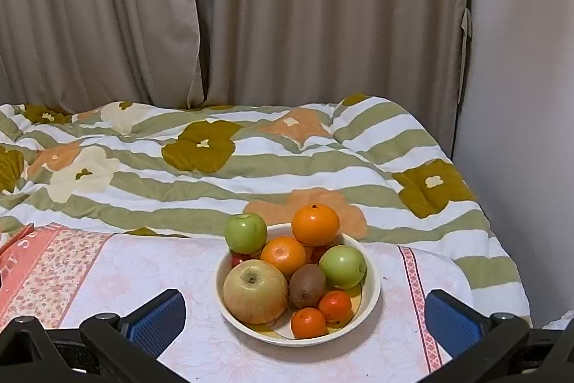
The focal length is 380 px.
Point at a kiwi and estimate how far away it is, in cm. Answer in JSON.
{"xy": [307, 286], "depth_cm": 39.6}
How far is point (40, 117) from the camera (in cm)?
131.4
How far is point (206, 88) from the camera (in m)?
1.369
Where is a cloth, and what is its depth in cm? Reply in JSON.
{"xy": [145, 267], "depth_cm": 48.5}
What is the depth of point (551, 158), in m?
0.824
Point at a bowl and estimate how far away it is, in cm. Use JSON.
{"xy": [372, 291], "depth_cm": 41.9}
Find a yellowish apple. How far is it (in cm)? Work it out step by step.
Position in the image: (255, 291)
Edges: (230, 271), (280, 315)
Apparent size = sqrt((280 - 230)**2 + (315 - 271)**2) = 67 px
Real size ~ 7.3 cm
Distance = focal length * real size / apparent size = 380 * 7.3 / 67 = 41.4 cm
